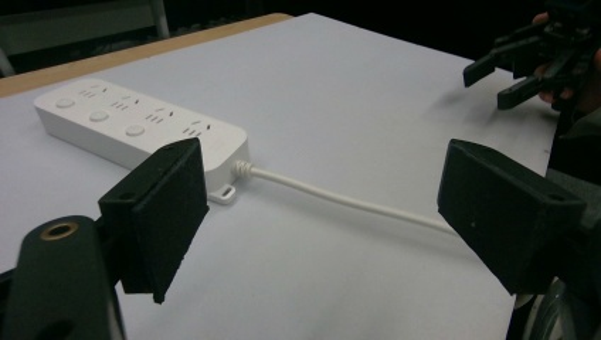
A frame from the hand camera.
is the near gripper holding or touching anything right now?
it doesn't seem to be holding anything, its jaws are open.
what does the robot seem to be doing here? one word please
grasping
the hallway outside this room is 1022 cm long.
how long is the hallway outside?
1022 cm long
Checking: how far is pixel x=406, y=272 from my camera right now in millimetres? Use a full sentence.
The z-distance from the camera to pixel x=406, y=272 is 218mm.
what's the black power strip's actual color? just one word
white
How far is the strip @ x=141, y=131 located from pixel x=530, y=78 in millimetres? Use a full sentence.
Pixel x=530, y=78 lies at a distance from the strip @ x=141, y=131 of about 388mm.
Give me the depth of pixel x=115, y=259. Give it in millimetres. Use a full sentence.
Along the camera's viewing axis, pixel x=115, y=259 is 68mm out.
